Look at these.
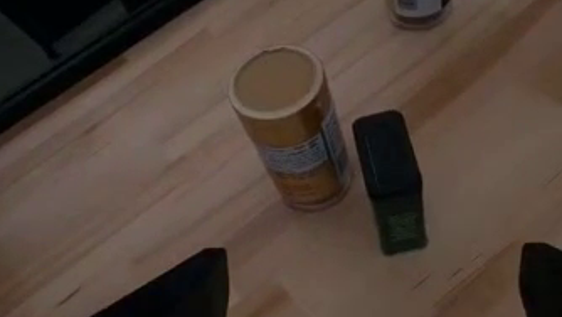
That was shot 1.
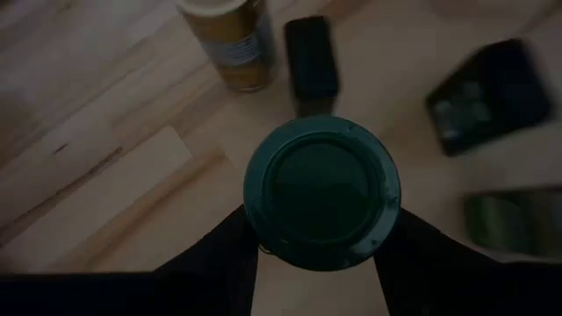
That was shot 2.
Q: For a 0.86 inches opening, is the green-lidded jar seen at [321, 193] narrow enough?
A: No
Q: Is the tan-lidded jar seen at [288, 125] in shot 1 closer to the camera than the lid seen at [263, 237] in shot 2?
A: No
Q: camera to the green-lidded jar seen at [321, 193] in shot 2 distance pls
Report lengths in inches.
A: 3.2 inches
